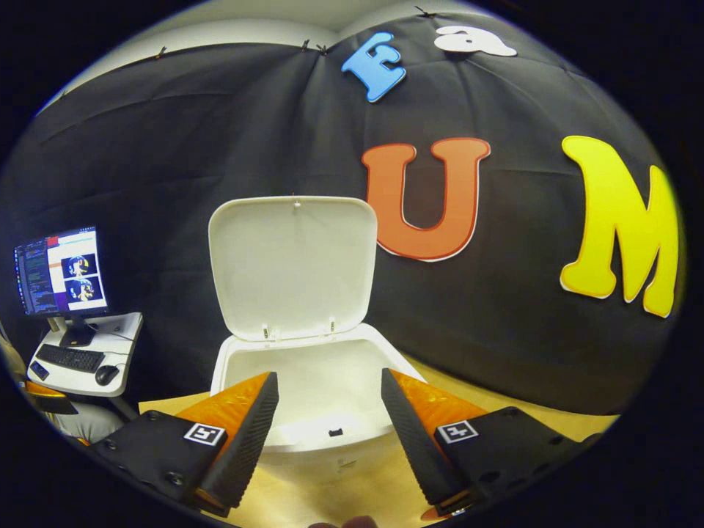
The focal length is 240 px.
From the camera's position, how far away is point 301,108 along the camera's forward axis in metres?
0.607

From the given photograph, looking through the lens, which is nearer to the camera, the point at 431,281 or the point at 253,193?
the point at 431,281

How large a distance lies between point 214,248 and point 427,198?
1.335 ft

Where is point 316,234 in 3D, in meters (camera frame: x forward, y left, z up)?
(0.248, 0.038, 0.036)

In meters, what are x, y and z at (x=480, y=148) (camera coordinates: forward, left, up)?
(0.341, -0.249, 0.247)

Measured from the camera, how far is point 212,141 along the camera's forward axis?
1.672 ft

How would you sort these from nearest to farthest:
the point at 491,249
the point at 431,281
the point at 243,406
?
the point at 243,406 → the point at 491,249 → the point at 431,281

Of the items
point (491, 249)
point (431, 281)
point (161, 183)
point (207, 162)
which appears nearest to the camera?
point (491, 249)

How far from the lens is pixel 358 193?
0.617 meters

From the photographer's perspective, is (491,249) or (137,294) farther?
(137,294)

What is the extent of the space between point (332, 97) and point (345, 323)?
74.6 cm

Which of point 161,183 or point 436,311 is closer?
point 436,311

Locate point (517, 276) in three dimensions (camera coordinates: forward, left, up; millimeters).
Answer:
(336, -293, -21)

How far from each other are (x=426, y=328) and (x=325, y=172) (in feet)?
1.825

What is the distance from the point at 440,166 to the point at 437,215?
118mm

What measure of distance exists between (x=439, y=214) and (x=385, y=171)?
0.594 ft

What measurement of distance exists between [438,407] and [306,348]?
0.224 metres

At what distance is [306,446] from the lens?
0.126 metres

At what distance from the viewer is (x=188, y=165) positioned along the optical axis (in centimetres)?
55.9

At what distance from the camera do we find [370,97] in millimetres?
497

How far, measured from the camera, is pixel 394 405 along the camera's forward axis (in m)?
0.109

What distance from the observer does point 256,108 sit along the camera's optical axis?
1.823 feet

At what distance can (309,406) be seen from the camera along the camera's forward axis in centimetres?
34.1
